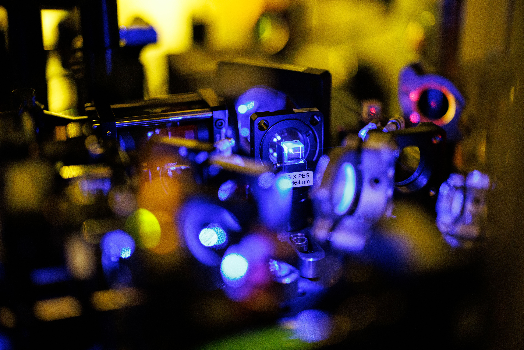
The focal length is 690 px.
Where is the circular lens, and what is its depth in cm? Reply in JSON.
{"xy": [344, 188], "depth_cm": 33.2}
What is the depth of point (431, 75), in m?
0.42
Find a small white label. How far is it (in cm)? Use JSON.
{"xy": [295, 179], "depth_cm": 36.2}
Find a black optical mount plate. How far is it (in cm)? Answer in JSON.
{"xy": [284, 122], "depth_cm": 35.7}
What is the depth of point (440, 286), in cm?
34.7
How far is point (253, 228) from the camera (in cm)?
33.0
